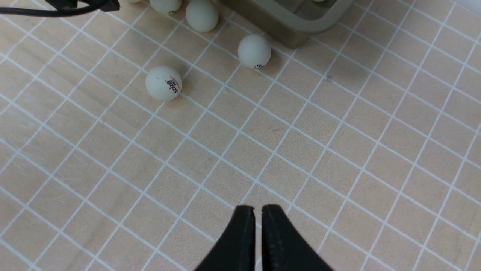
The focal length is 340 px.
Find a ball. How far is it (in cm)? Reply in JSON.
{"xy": [162, 79], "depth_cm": 37.3}
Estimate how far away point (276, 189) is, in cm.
38.2
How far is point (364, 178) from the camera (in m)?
0.39
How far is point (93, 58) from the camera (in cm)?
41.8
